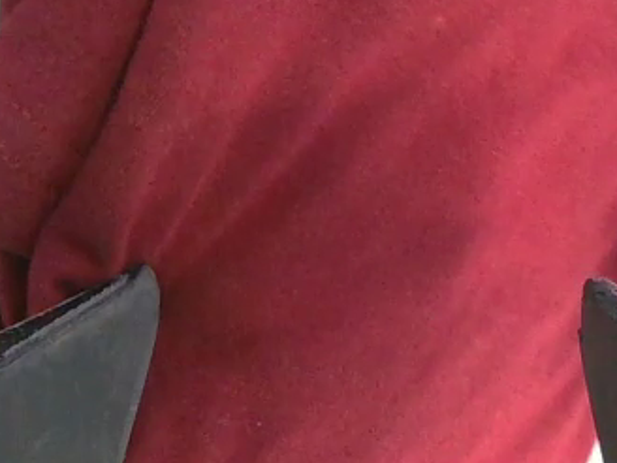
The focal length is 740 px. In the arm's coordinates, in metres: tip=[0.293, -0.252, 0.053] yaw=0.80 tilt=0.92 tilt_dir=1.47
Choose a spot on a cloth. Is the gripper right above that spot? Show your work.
Cloth: at (373, 49)
Going straight down, the gripper lands at: (278, 248)
Offset right in the picture ≈ 0.024 m
Offset up in the picture ≈ 0.044 m
Picture right, in the arm's axes = (cos(yaw), sin(yaw)) = (cos(0.80), sin(0.80)) = (0.697, 0.717)
Picture up, in the arm's axes = (-sin(yaw), cos(yaw)) = (-0.717, 0.697)
Move = offset right × picture right + offset up × picture up = 0.024 × (0.697, 0.717) + 0.044 × (-0.717, 0.697) = (-0.015, 0.048) m
Target = tip + move = (0.293, -0.252) + (-0.015, 0.048) = (0.278, -0.204) m
Length of the move = √((-0.015)² + 0.048²) = 0.050 m
Lined up (within 0.02 m)? 0.050 ≥ 0.02, so no
